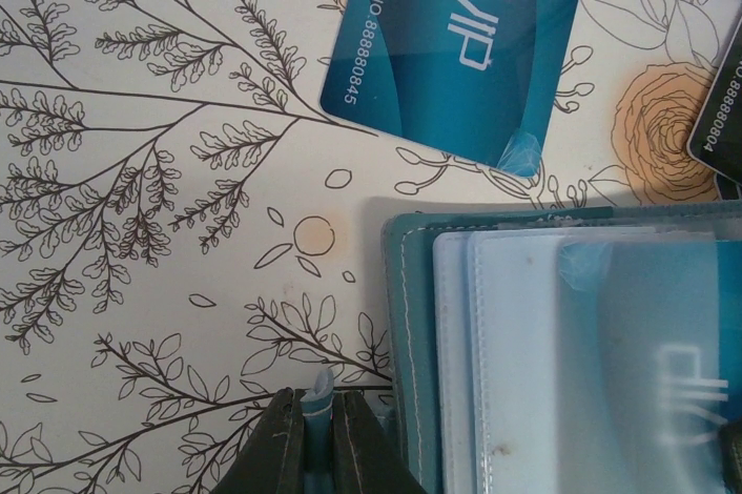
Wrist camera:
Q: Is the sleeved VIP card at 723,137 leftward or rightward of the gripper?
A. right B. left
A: A.
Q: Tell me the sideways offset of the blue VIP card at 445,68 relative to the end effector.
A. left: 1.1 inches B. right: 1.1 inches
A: B.
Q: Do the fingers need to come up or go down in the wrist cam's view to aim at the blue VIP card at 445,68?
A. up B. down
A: A.
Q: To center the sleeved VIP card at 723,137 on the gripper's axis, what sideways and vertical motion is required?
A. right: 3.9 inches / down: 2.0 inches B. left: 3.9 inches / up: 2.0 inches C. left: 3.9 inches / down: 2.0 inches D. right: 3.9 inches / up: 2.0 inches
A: D.
